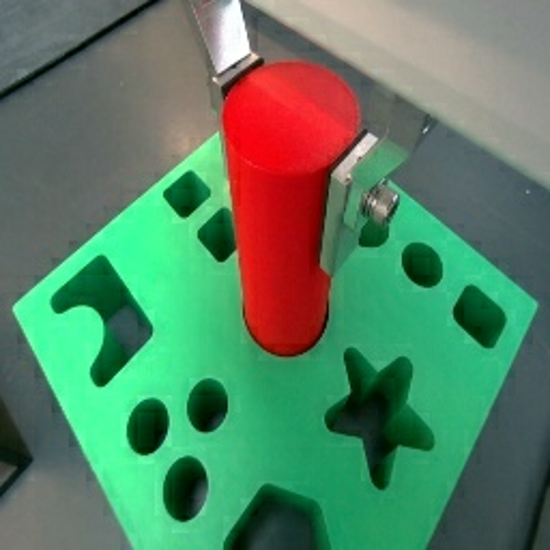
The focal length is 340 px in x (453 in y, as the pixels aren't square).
Prompt: Would the spot at x=308, y=63 be farther from the viewpoint than the spot at x=520, y=254? Answer in JSON.
Response: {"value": false}

Prompt: Farther one, the spot at x=250, y=344 or the spot at x=245, y=512? Answer in JSON.
Response: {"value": "spot at x=250, y=344"}

Prompt: I want to know how far the spot at x=312, y=512 is from the camera. (in inches) Answer in JSON.
Response: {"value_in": 6.8}

